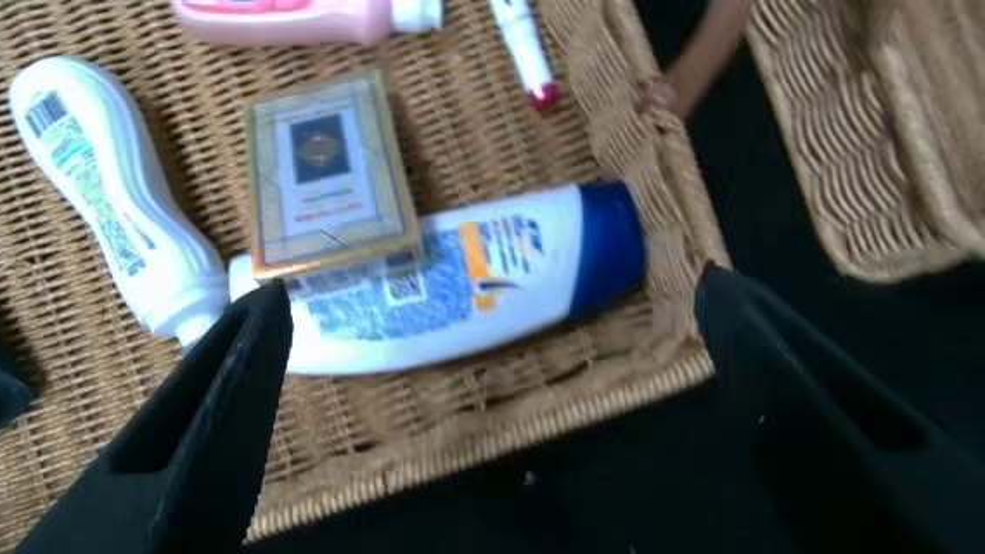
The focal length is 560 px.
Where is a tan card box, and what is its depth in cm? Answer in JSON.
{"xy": [326, 182], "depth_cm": 21.7}
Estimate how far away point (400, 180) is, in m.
0.214
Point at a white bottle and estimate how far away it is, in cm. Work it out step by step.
Location: (103, 191)
Edges: (85, 222), (164, 171)
Apparent size = √((164 − 85)² + (222 − 171)²) = 94 px
Actual size ≈ 3.8 cm
Depth = focal length × actual size ÷ apparent size = 560 × 3.8 ÷ 94 = 22.6 cm
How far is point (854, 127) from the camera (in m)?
0.223
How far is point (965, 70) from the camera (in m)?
0.254
